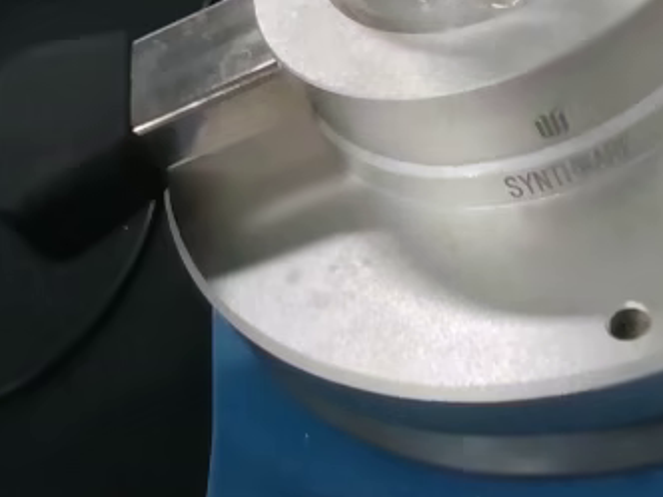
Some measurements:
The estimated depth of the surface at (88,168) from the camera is 8.3 inches.
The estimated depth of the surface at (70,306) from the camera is 13.9 inches.
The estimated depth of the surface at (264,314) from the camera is 8.1 inches.
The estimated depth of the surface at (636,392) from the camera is 7.0 inches.
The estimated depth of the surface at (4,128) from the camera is 8.9 inches.
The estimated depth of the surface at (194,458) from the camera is 12.0 inches.
